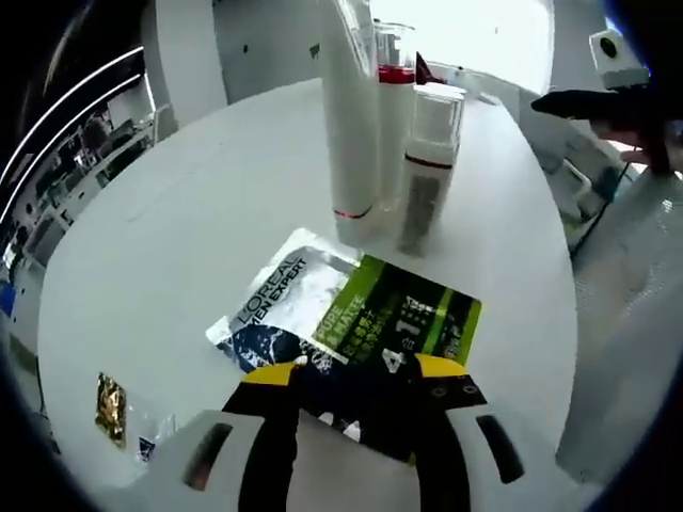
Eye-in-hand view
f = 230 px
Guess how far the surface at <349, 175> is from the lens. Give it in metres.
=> 0.134 metres.
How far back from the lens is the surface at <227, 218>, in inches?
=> 8.6 inches.
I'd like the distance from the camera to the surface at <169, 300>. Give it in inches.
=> 6.1 inches.
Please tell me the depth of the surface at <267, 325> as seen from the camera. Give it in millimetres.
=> 138 millimetres.
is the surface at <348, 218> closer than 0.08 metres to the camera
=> No.
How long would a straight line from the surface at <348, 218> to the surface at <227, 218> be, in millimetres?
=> 142 millimetres.
